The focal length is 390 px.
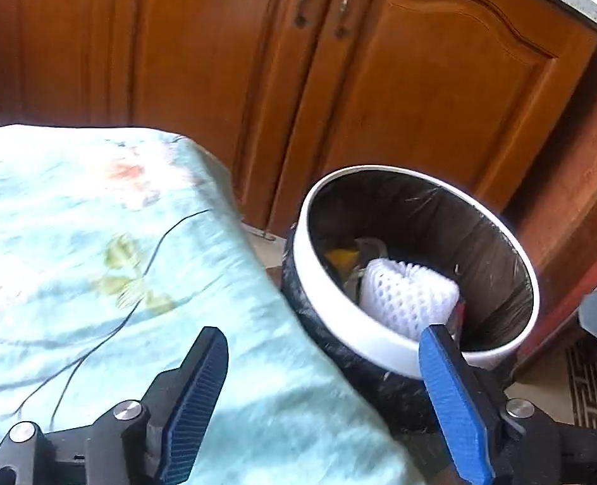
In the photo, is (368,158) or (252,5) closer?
(252,5)

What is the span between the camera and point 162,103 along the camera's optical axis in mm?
767

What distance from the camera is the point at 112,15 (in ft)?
2.163

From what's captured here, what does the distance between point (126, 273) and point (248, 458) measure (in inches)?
5.02

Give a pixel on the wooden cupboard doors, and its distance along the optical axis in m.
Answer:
[430,78], 0.589 m

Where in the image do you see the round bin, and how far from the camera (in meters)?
[380,344], 0.201 meters

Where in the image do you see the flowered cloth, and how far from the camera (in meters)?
[1,274], 0.191 meters

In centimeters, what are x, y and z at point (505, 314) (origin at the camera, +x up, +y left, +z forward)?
(-6.2, -17.3, 29.1)

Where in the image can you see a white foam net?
(406, 293)

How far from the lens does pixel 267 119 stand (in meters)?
0.727

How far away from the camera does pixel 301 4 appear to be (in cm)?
56.6

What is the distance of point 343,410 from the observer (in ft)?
0.623

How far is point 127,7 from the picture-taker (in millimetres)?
643

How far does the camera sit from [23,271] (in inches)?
7.79

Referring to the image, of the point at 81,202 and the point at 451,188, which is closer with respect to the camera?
the point at 81,202

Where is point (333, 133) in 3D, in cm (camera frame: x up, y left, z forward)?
(20.4, -6.5, 71.0)

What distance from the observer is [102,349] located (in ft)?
0.591

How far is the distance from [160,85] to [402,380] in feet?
2.486

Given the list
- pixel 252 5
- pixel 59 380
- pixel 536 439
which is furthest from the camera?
pixel 252 5

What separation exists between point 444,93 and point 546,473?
25.82 inches

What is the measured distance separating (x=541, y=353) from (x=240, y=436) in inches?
22.70
